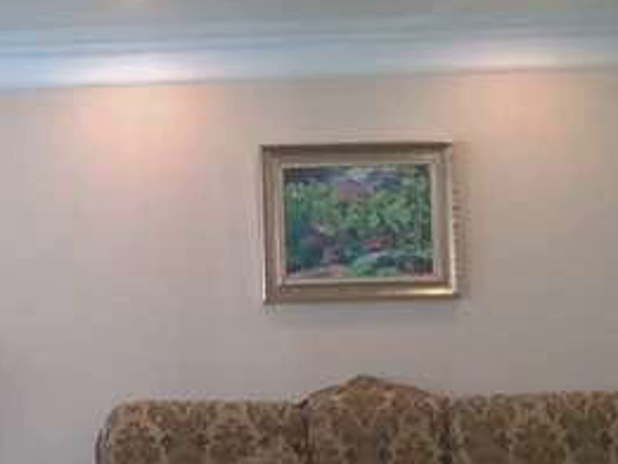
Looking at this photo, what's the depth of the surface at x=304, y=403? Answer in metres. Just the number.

3.435

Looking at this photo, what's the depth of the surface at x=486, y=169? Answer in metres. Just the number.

3.913

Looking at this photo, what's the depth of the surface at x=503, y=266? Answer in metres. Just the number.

3.832

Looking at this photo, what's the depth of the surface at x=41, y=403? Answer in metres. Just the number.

3.457

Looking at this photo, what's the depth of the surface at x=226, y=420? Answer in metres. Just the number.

3.281

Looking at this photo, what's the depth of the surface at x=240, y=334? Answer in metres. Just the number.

3.629

